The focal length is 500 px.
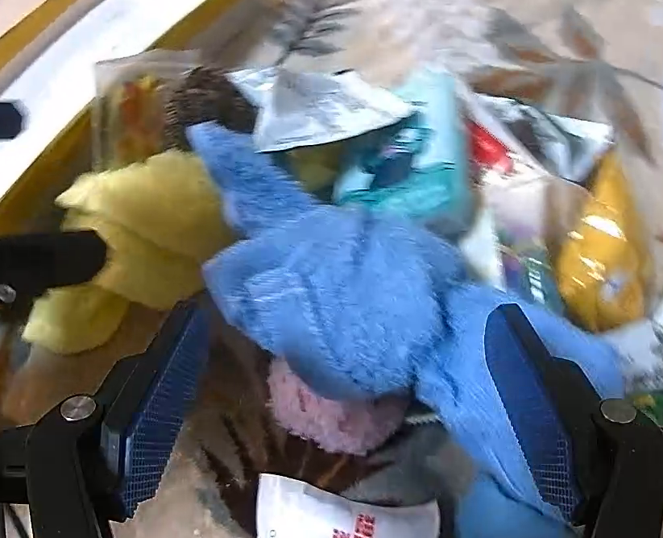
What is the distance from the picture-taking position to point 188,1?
34.4 cm

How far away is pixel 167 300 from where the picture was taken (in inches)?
8.34

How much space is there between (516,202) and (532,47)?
0.171 metres

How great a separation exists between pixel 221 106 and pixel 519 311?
0.161 meters

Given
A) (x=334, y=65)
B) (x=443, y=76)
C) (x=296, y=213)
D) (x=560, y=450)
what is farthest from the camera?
(x=334, y=65)

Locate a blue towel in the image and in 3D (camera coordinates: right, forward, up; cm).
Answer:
(352,292), at (0.6, 14.6, -0.7)

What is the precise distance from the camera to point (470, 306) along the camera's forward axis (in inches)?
5.66

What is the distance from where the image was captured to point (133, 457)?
3.01 inches

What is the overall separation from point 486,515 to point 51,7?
1.512ft

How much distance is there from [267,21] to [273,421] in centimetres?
27.1

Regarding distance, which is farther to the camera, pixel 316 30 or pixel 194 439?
pixel 316 30

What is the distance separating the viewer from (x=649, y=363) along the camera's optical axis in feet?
0.565

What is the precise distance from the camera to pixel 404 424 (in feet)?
0.644

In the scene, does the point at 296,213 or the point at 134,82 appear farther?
the point at 134,82

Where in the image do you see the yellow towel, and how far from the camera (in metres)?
(142, 254), 0.203 metres

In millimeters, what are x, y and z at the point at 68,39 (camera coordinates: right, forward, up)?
(-228, 346, 185)

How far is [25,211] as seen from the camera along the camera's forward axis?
0.218 meters

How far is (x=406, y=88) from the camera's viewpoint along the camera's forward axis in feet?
0.720

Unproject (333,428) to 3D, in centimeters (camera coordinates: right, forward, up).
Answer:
(0.0, 17.3, -5.8)
